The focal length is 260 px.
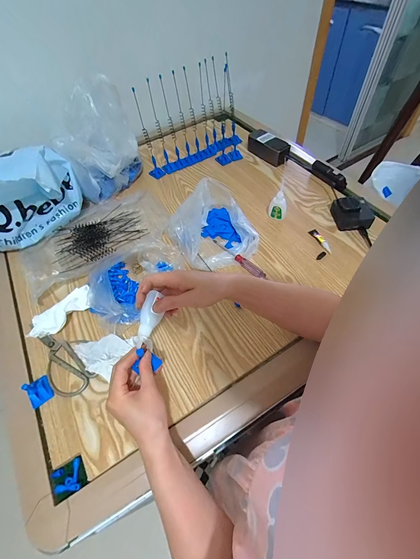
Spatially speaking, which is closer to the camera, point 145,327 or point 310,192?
point 145,327

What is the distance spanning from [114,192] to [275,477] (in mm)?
737

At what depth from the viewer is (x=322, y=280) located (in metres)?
0.546

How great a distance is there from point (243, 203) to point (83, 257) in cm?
42.5

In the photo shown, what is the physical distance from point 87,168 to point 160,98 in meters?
0.260

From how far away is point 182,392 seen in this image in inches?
17.33

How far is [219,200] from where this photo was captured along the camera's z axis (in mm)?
657

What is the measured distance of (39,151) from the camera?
54.8 centimetres

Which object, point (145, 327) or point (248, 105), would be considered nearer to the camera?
point (145, 327)

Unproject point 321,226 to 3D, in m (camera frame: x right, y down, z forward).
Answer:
(0.271, -0.128, 0.635)

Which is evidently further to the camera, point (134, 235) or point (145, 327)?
point (134, 235)

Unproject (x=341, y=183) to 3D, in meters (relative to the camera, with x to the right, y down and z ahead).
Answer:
(0.350, -0.257, 0.698)

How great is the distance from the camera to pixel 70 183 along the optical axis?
2.119ft

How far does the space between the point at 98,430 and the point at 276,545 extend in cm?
31.2

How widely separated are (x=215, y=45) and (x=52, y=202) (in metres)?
0.598

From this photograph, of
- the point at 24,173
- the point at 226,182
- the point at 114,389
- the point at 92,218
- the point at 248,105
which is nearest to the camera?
the point at 114,389

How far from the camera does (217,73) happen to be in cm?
71.4

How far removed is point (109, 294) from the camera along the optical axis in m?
0.506

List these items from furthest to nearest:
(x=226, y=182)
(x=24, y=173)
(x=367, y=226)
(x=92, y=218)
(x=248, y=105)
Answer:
1. (x=248, y=105)
2. (x=226, y=182)
3. (x=92, y=218)
4. (x=367, y=226)
5. (x=24, y=173)

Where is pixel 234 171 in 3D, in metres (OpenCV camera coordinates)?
(0.074, -0.327, 0.788)

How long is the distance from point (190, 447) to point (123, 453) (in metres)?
0.102

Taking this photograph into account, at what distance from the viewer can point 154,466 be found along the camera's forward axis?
30.7 cm

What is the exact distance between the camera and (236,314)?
1.702ft
